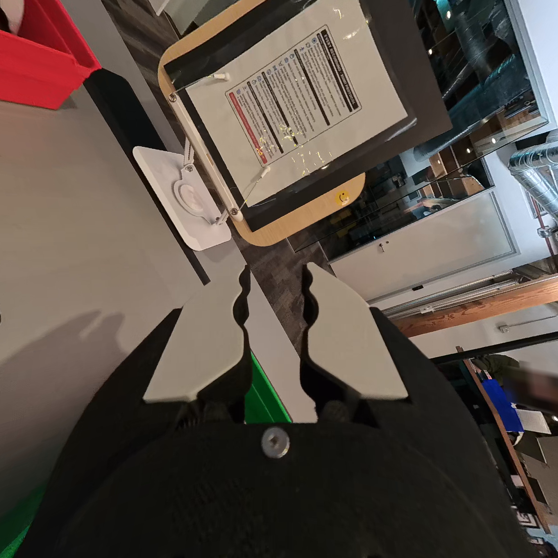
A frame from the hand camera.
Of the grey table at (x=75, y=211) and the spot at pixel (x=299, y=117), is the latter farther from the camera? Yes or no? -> Yes
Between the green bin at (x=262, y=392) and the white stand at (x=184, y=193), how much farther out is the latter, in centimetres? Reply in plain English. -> Depth difference is 13.9 centimetres.
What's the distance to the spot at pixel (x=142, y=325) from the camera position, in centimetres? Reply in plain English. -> Its depth is about 33.4 centimetres.
